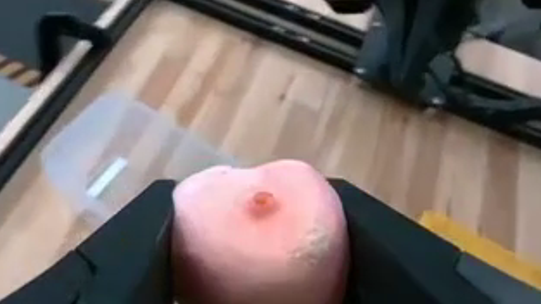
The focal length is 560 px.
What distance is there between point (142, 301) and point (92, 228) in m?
0.52

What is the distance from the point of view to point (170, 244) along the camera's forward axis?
89mm

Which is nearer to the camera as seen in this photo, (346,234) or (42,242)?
(346,234)

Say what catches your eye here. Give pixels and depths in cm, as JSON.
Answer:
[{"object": "pink toy fruit", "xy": [261, 249], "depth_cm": 8.7}]

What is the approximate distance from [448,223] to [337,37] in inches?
11.92

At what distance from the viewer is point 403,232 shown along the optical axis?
0.09m

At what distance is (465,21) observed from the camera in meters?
0.43

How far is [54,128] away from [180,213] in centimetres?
57.6

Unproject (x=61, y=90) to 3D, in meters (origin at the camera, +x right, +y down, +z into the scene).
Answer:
(-0.249, -0.073, 0.640)

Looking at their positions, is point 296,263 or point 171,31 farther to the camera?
point 171,31

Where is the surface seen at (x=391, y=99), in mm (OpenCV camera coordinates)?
(161, -72, 778)

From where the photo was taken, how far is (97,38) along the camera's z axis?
2.225 feet

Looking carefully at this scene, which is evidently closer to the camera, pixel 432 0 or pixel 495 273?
pixel 495 273

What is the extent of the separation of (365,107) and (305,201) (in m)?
0.68

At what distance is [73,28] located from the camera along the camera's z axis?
2.201 ft

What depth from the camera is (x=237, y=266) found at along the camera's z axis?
0.09 m

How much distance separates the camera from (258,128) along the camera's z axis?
693 mm

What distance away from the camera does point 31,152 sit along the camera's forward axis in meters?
0.59
